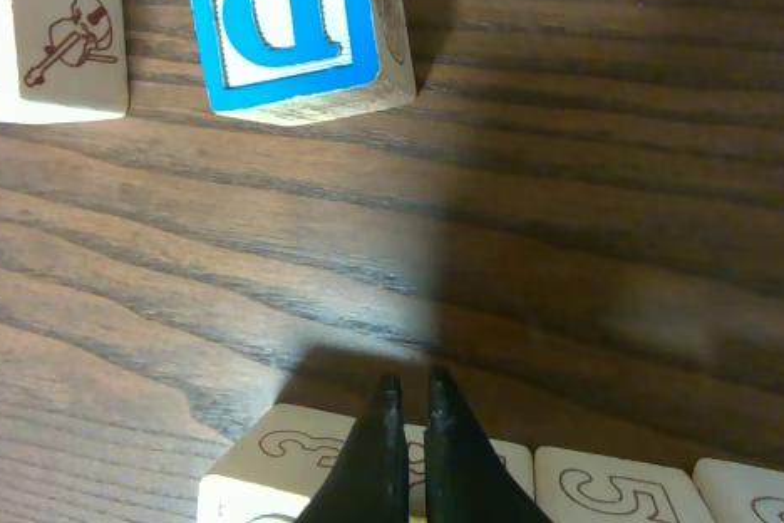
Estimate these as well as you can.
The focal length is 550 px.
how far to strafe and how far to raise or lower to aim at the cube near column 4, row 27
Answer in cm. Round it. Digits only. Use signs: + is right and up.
[-7, 6]
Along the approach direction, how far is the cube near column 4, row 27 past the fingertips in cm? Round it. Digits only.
3
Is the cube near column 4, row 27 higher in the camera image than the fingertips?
yes
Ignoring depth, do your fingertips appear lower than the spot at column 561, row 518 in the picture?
no
